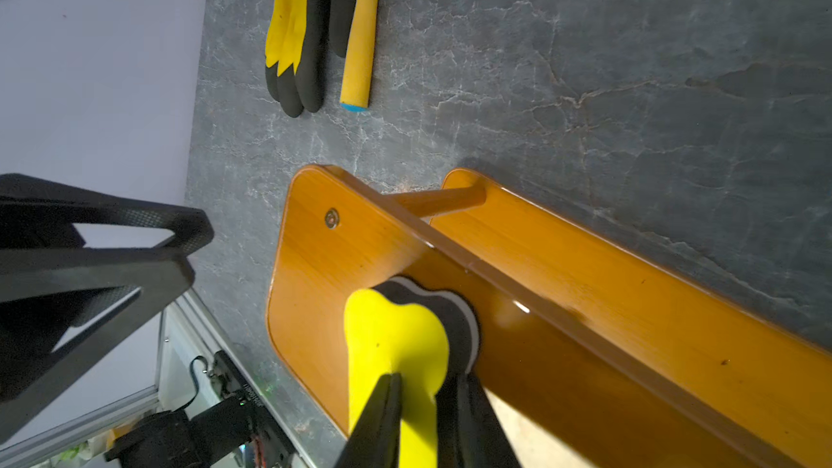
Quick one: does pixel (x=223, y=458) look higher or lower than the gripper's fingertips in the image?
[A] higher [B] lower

[B] lower

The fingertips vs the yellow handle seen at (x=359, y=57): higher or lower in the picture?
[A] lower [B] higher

[A] lower

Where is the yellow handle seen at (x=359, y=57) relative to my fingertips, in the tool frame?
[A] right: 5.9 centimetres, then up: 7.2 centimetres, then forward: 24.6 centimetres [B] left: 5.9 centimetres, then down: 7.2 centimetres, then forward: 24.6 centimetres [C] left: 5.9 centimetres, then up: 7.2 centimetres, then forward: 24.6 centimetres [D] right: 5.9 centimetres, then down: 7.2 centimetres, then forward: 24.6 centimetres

[C] left: 5.9 centimetres, then up: 7.2 centimetres, then forward: 24.6 centimetres

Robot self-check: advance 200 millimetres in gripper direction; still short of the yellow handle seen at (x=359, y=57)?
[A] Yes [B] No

[A] Yes

